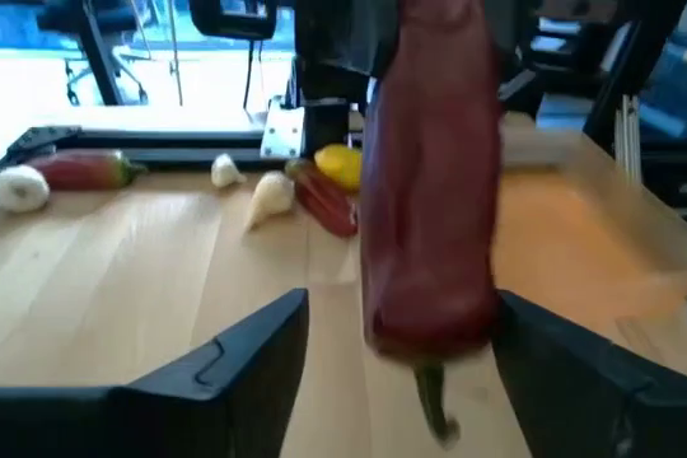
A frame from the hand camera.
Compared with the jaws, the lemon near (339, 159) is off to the left.
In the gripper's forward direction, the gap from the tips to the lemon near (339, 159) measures 38.1 cm.
